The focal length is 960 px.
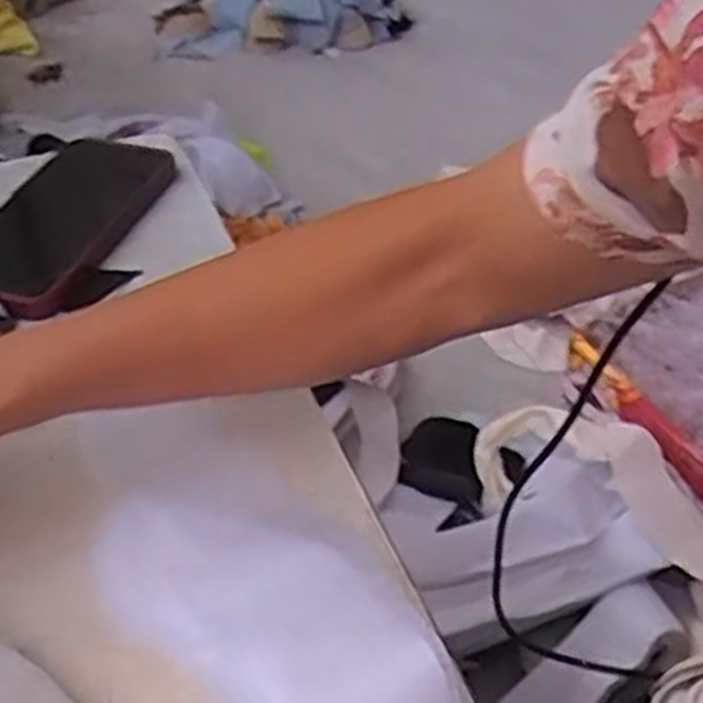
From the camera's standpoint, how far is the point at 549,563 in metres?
0.801

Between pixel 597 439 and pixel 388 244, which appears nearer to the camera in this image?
pixel 388 244

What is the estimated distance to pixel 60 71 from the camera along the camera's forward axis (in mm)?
1649

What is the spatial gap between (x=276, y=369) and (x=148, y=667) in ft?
0.410

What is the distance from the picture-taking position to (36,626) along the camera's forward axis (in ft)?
1.201

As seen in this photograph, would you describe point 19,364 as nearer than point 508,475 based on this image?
Yes

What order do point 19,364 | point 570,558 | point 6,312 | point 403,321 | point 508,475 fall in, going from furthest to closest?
1. point 508,475
2. point 570,558
3. point 6,312
4. point 403,321
5. point 19,364

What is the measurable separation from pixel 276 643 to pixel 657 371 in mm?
635

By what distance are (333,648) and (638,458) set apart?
1.925ft

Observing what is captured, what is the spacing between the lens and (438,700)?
0.326 meters

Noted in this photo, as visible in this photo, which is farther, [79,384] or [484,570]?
[484,570]

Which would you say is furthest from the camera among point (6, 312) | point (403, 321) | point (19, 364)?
point (6, 312)

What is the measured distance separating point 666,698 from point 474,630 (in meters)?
0.306

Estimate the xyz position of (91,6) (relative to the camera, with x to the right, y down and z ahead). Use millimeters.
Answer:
(-550, -732, 1988)

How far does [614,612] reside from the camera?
789mm

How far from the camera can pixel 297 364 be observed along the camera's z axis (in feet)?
1.314

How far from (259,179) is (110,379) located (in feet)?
3.222

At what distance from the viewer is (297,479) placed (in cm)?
42.4

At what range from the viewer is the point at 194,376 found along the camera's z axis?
0.391 meters

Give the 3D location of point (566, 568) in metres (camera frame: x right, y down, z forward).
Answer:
(0.174, 0.176, 0.801)

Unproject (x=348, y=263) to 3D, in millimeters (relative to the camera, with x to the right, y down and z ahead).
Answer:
(-1, -35, 384)

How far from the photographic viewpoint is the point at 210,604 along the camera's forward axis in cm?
37.4

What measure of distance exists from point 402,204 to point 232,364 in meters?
0.096
